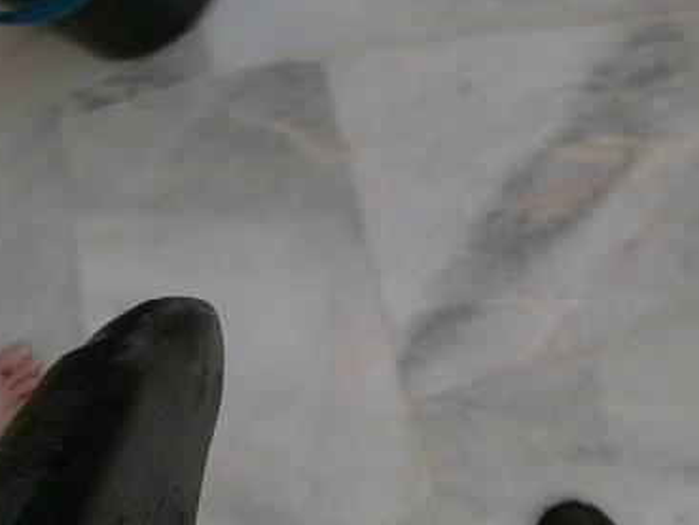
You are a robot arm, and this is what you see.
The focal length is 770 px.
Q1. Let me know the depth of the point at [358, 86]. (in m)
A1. 0.769 m.

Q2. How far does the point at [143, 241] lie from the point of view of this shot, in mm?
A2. 834 mm.

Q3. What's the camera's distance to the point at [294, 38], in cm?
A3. 81.7 cm.

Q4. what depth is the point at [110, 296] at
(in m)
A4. 0.835 m.

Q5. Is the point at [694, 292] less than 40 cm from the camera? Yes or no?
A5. No.

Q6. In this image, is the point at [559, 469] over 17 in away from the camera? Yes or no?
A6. Yes.

